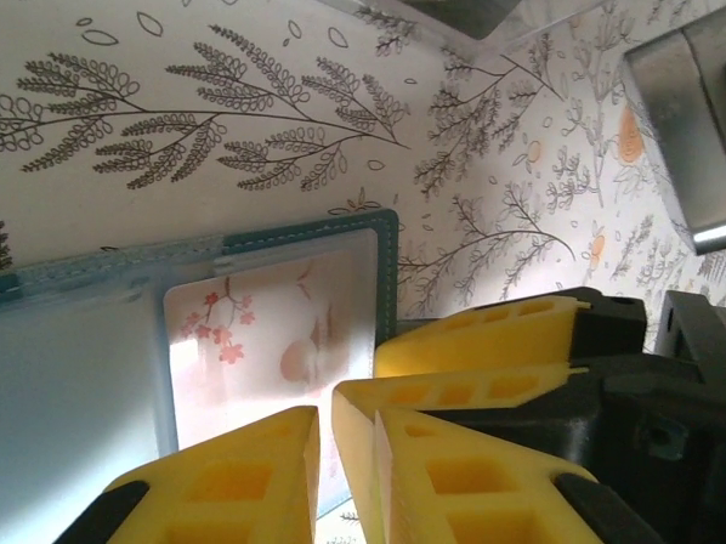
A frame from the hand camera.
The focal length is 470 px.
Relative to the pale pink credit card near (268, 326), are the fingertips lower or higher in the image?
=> lower
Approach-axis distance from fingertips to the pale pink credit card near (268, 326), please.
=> 1.6 in
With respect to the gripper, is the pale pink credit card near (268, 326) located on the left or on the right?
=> left
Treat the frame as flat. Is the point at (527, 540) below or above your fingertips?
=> below
